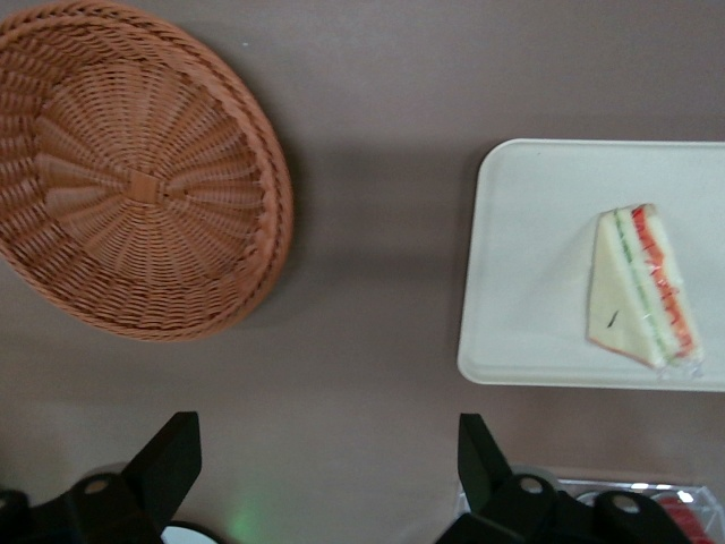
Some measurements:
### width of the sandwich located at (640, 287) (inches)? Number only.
4

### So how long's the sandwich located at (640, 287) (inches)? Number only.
6

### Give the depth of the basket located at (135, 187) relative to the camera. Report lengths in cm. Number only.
42

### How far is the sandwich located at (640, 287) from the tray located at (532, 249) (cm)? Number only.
10

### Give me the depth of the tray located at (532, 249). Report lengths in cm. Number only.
43

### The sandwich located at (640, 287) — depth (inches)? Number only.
15

